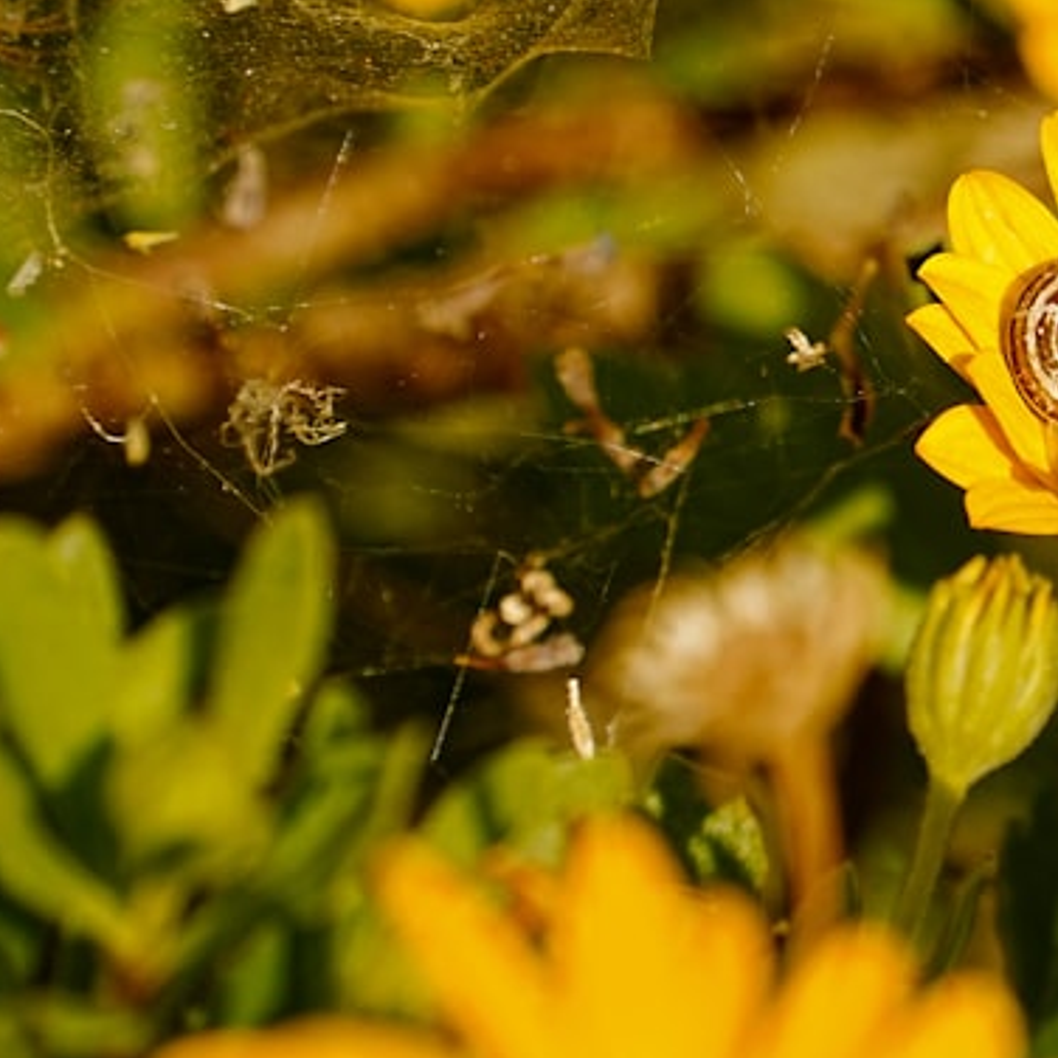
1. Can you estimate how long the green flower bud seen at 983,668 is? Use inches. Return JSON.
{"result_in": 0.6}
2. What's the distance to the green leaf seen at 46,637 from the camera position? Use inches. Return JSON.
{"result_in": 9.9}
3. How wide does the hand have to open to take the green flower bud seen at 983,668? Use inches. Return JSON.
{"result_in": 0.4}
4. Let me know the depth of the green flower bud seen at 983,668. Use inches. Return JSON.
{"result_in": 9.9}
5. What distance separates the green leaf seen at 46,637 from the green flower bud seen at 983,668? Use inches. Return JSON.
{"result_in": 2.4}
